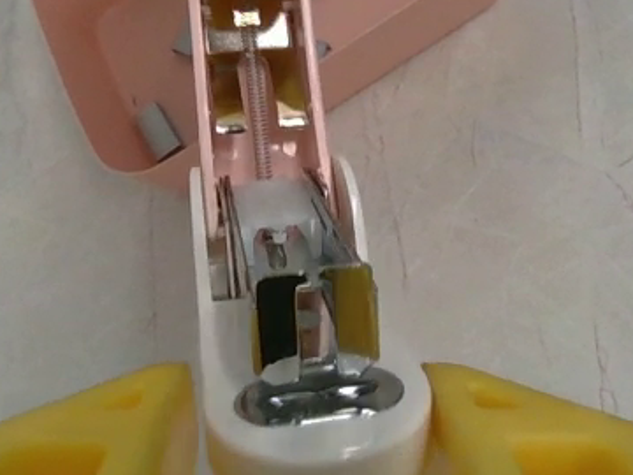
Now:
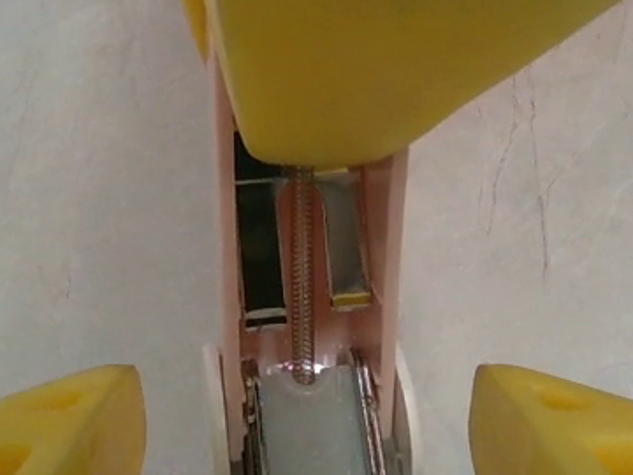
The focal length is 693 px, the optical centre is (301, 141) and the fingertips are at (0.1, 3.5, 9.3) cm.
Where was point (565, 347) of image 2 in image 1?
[428, 345]
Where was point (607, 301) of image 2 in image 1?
[458, 299]
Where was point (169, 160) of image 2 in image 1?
[68, 229]
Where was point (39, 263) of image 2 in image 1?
out of view
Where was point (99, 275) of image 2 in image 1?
[9, 346]
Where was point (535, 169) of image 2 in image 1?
[388, 195]
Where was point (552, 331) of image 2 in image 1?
[417, 332]
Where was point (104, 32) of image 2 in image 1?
out of view
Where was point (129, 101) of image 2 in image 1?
[26, 180]
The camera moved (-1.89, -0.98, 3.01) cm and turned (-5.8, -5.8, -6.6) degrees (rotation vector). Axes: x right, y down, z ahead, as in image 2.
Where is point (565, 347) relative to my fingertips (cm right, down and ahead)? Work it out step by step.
Match in image 1: (428, 345)
Lens distortion: small
Corrected for the turn = (428, 345) rotated by (5.8, 5.8, 6.6) degrees = (477, 292)
Disparity in x = 477 − 565 = -88 px
Pixels from centre = 477 − 301 = 176 px
Depth = (focal length × move right − pixels from centre × move ahead) ÷ disparity = (693 × (-1.89) − 176 × 3.01) ÷ (-88) = (-1309.77 − 529.76) ÷ (-88) = -1839.53 ÷ (-88) = 20.9 cm
Right of the camera = (x − centre x) × depth ÷ focal length = (565 − 301) × 20.9 ÷ 693 = 8.0 cm
Down from the camera = (y − centre y) × depth ÷ focal length = (347 − 141) × 20.9 ÷ 693 = 6.2 cm
From the fingertips = (right, down, depth) − fingertips = (8.0, 6.2, 20.9) − (0.1, 3.5, 9.3) = (7.9, 2.7, 11.6) cm
Between the fingers? no
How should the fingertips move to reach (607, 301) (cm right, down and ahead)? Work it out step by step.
Match in image 1: (458, 299)
Lens distortion: small
Corrected for the turn = (458, 299) rotated by (5.8, 5.8, 6.6) degrees = (514, 251)
Disparity in x = 514 − 607 = -93 px
Pixels from centre = 514 − 301 = 213 px
Depth = (focal length × move right − pixels from centre × move ahead) ÷ disparity = (693 × (-1.89) − 213 × 3.01) ÷ (-93) = (-1309.77 − 641.13) ÷ (-93) = -1950.9 ÷ (-93) = 21.0 cm
Right of the camera = (x − centre x) × depth ÷ focal length = (607 − 301) × 21.0 ÷ 693 = 9.3 cm
Down from the camera = (y − centre y) × depth ÷ focal length = (301 − 141) × 21.0 ÷ 693 = 4.8 cm
From the fingertips = (right, down, depth) − fingertips = (9.3, 4.8, 21.0) − (0.1, 3.5, 9.3) = (9.2, 1.3, 11.7) cm
Between the fingers? no
